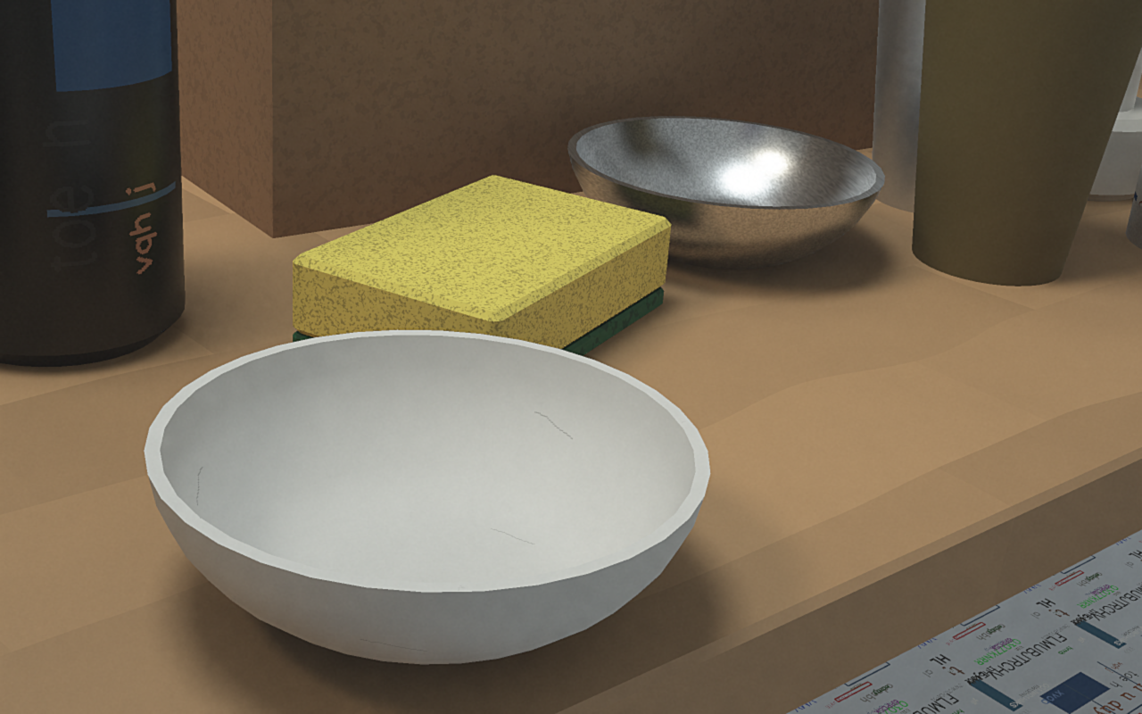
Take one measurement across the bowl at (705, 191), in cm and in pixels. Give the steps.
Actual size ≈ 9.7 cm
Edge pixels: (578, 179), (868, 208)
Size in the image = √((868 − 578)² + (208 − 179)²) = 291 px
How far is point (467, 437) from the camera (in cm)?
35.8
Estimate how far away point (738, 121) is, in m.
0.575
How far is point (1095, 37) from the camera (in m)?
0.481
